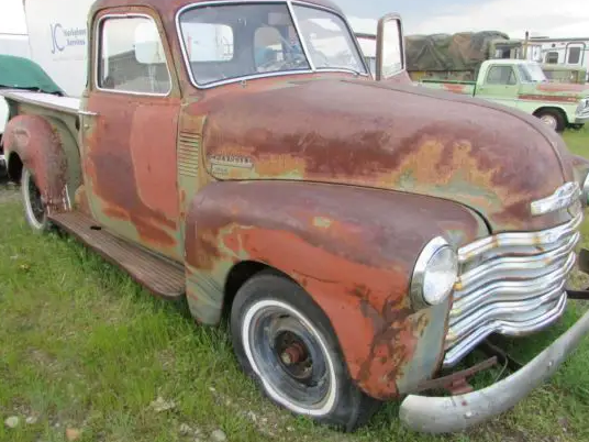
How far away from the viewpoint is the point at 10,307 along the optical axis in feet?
11.8

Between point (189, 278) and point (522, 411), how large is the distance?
5.80ft

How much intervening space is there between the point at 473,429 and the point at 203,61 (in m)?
2.37

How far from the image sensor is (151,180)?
3.21 m

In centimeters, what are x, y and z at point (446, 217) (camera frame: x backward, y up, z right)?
(-208, 1, 59)

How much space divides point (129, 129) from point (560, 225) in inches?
96.6

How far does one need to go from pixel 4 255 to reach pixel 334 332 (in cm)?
338

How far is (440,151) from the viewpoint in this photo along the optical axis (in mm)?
2216

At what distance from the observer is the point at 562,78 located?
55.8ft

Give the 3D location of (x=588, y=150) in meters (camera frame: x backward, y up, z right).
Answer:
(-10.35, 1.37, 5.67)

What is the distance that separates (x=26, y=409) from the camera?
2.68 metres

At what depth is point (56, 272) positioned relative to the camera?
408cm

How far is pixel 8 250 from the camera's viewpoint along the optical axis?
180 inches

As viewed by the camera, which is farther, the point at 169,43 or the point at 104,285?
the point at 104,285

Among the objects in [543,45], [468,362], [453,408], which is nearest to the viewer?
[453,408]

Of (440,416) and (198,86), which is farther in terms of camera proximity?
(198,86)

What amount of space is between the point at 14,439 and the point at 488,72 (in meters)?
13.1

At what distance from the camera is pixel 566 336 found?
2.28 meters

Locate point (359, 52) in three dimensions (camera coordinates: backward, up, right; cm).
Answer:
(-381, 119, 46)

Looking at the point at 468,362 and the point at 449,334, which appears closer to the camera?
the point at 449,334

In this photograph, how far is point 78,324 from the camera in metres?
3.41

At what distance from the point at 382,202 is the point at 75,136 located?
3073 millimetres

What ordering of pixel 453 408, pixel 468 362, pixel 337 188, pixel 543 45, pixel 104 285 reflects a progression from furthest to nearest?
pixel 543 45 → pixel 104 285 → pixel 468 362 → pixel 337 188 → pixel 453 408
